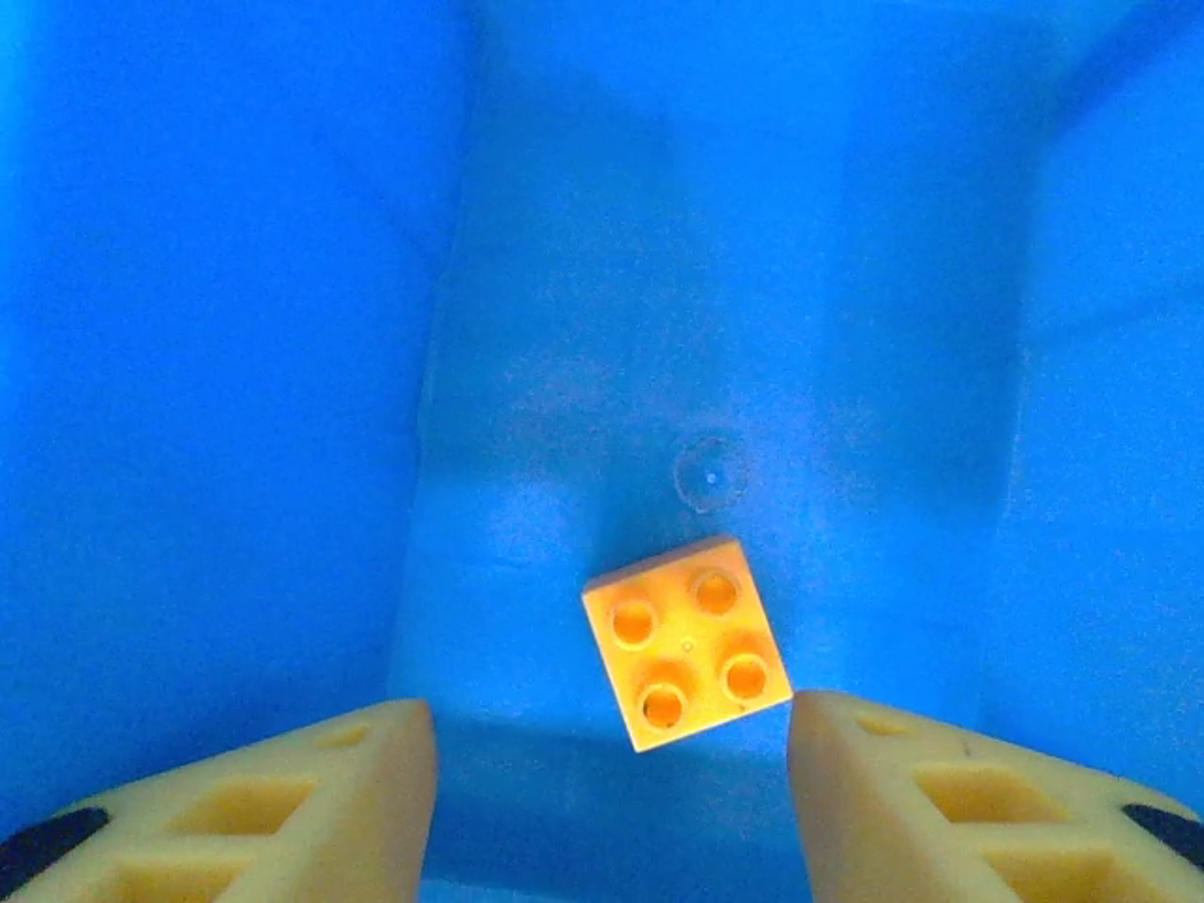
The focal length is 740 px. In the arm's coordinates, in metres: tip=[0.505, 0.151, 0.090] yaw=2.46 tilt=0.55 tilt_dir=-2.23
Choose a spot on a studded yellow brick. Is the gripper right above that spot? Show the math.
Studded yellow brick: at (685, 642)
Where the gripper would land: (616, 670)
Offset right in the picture ≈ 0.013 m
Offset up in the picture ≈ 0.004 m
Picture right, in the arm's axes = (cos(yaw), sin(yaw)) = (cos(2.46), sin(2.46)) = (-0.777, 0.630)
Picture up, in the arm's axes = (-sin(yaw), cos(yaw)) = (-0.630, -0.777)
Move = offset right × picture right + offset up × picture up = 0.013 × (-0.777, 0.630) + 0.004 × (-0.630, -0.777) = (-0.013, 0.005) m
Target = tip + move = (0.505, 0.151) + (-0.013, 0.005) = (0.492, 0.156) m
Length of the move = √((-0.013)² + 0.005²) = 0.014 m
Lined up (within 0.02 m)? 0.014 < 0.02, so yes
